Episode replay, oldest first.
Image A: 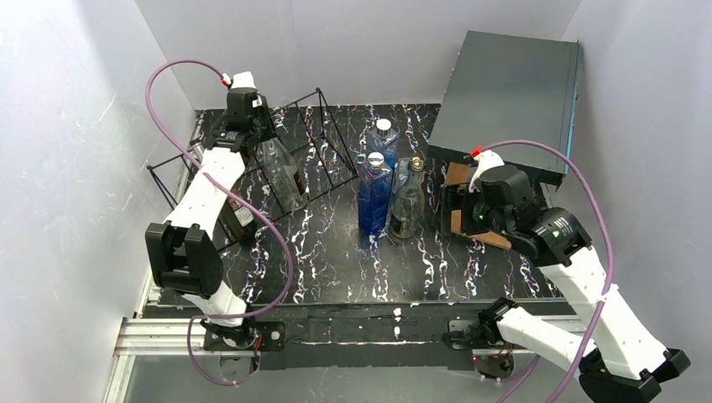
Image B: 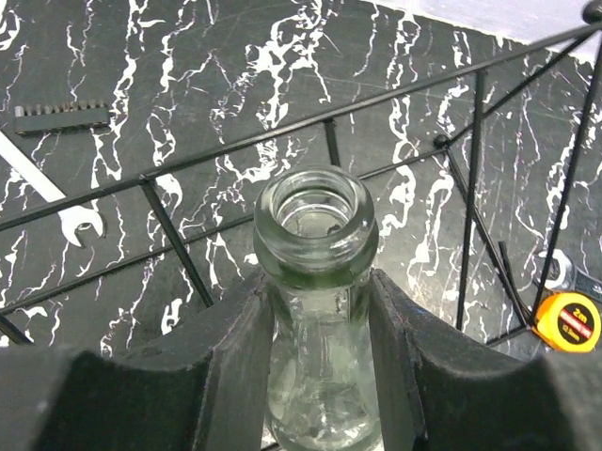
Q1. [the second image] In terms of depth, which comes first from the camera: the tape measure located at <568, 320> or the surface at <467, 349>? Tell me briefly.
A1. The surface at <467, 349> is nearer.

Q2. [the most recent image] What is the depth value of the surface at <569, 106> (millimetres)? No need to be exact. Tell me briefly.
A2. The camera is 425 millimeters from the surface at <569, 106>.

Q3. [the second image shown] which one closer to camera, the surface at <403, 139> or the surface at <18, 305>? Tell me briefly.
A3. Should be the surface at <18, 305>.

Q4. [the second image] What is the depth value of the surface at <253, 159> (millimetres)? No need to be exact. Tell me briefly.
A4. I'd say 385 millimeters.

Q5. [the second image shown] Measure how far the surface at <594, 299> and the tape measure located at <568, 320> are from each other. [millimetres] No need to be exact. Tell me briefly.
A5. approx 53 millimeters

